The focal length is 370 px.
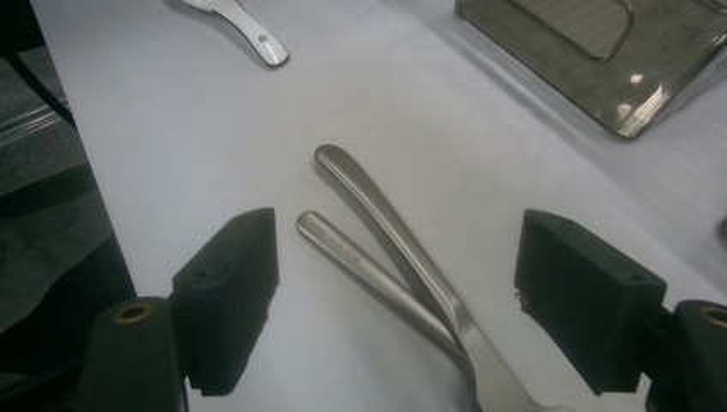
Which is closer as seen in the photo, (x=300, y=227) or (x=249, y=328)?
(x=249, y=328)

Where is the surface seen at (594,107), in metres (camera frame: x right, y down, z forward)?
(0.129, -0.056, 0.206)

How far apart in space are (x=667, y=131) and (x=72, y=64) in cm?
37.1

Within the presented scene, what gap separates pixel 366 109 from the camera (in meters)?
0.222

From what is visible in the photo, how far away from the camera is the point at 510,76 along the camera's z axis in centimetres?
23.3

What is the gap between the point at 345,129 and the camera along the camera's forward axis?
0.704 ft

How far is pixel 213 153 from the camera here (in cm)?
20.7

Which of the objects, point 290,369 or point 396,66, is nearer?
point 290,369

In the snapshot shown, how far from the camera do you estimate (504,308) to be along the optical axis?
163mm

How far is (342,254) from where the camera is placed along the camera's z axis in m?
0.174

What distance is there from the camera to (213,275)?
0.068m

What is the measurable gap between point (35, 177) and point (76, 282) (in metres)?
0.966

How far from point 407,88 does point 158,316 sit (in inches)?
7.88

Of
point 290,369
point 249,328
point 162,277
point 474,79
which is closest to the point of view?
point 249,328

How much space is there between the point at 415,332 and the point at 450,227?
0.054 metres

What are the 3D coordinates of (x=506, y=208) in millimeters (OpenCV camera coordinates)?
(73, 1, 187)

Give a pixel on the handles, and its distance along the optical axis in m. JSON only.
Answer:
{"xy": [359, 261], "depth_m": 0.172}

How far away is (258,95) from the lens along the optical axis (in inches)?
9.01
